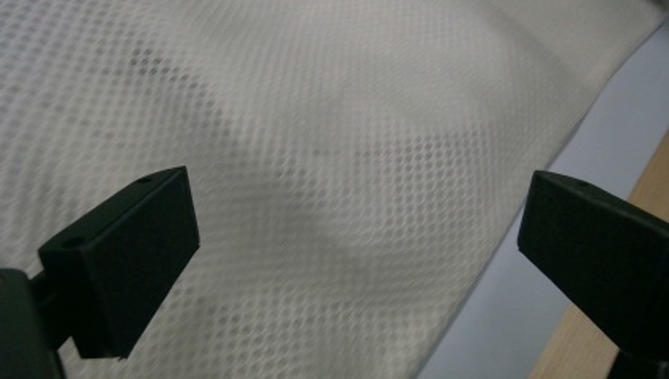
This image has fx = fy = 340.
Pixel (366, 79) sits 16.6 cm from the camera.
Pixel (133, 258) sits 6.9 cm from the camera.
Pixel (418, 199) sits 14.3 cm from the camera.
